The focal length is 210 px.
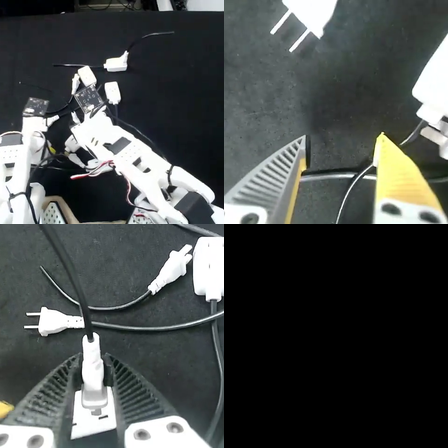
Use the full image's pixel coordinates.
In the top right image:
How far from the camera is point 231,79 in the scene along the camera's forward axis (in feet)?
0.39

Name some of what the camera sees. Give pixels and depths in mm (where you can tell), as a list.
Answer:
- loose two-prong plug (308, 14): 99 mm
- thin cord (333, 176)
- black counter (230, 93): 122 mm

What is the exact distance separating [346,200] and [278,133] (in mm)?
63

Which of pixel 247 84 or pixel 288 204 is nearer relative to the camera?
pixel 288 204

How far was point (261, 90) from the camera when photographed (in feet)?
0.40

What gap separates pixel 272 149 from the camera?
5.26 inches

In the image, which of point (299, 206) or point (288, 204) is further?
point (299, 206)

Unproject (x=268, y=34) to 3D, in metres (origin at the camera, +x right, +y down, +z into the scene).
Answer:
(-0.037, -0.042, 0.113)

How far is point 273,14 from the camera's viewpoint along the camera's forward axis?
0.11 m

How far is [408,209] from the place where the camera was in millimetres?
72

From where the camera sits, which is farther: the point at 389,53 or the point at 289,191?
the point at 389,53

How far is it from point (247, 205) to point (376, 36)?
10.0 cm

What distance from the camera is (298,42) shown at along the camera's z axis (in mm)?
114

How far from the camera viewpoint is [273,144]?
0.435 ft

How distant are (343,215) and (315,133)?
0.209ft

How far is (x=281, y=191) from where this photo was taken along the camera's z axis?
83 mm

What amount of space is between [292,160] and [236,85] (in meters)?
0.06

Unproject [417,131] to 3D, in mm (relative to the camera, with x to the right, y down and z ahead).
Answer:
(49, 12, 132)
